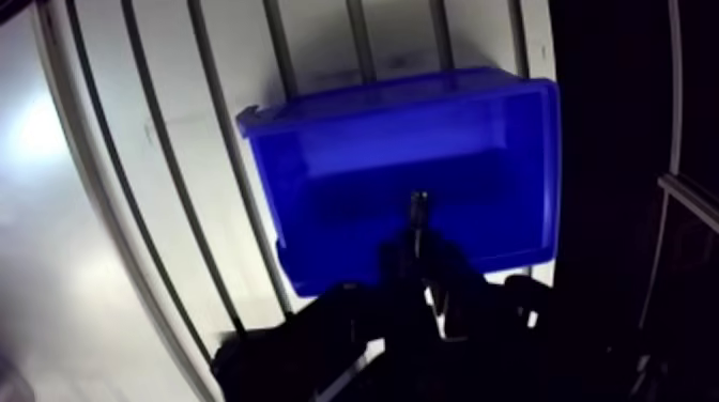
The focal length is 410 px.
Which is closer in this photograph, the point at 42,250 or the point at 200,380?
the point at 42,250

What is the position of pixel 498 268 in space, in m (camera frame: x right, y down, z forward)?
(0.088, 0.036, 0.222)

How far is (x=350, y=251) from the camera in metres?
0.249

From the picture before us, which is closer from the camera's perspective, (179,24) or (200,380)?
(179,24)

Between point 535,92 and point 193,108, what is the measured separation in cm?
21.2

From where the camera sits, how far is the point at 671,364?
1.629m

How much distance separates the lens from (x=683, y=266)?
4.538ft

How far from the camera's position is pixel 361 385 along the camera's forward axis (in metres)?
0.091

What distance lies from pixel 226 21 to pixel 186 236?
0.167 m

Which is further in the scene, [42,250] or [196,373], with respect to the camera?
[196,373]

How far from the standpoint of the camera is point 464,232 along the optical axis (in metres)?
0.246

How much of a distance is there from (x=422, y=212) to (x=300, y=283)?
94 mm

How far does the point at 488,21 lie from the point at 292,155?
5.97 inches

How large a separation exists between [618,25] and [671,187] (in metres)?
0.643

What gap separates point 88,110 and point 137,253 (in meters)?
0.128

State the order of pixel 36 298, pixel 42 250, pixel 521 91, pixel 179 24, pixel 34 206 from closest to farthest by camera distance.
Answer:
pixel 521 91 → pixel 179 24 → pixel 34 206 → pixel 42 250 → pixel 36 298

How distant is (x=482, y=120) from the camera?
0.822 feet

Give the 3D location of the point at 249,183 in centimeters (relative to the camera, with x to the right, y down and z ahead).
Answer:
(-6.7, -1.6, 28.9)

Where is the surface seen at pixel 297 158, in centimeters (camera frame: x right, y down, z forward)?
(-3.0, -3.0, 26.5)

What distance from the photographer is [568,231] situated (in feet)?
4.374

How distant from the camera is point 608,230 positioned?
1.337 meters

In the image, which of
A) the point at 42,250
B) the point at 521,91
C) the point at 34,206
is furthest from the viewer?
the point at 42,250

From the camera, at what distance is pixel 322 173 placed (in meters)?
0.274
